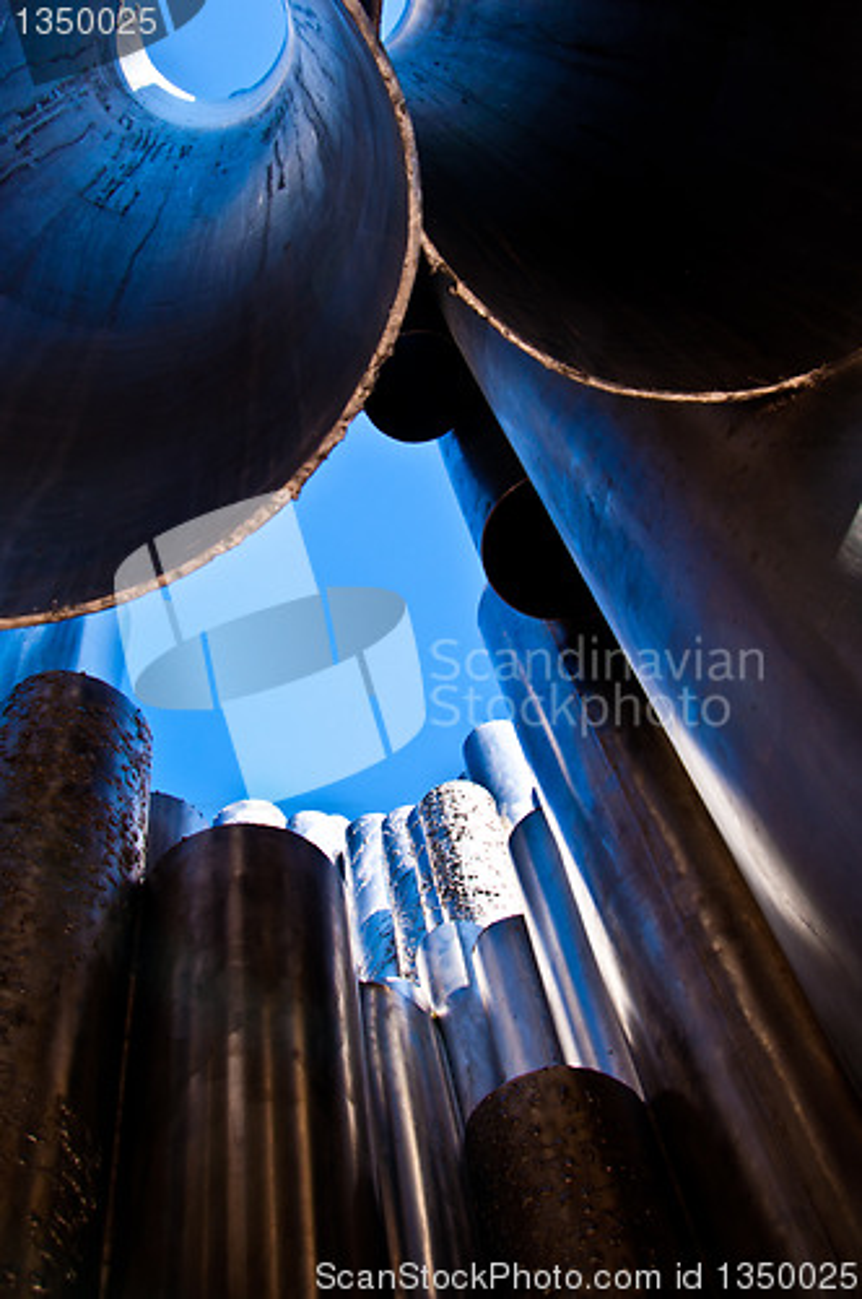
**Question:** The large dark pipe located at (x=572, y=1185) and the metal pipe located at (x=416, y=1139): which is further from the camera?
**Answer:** metal pipe

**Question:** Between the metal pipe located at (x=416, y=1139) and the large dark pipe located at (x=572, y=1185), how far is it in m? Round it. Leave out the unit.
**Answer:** 0.7

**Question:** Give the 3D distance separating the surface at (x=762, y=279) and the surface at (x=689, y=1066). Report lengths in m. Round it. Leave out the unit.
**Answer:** 1.6

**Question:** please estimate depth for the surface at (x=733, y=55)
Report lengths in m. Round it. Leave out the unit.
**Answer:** 1.5

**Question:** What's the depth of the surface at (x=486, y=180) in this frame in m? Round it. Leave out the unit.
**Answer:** 1.7

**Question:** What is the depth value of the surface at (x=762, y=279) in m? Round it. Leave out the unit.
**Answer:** 1.6

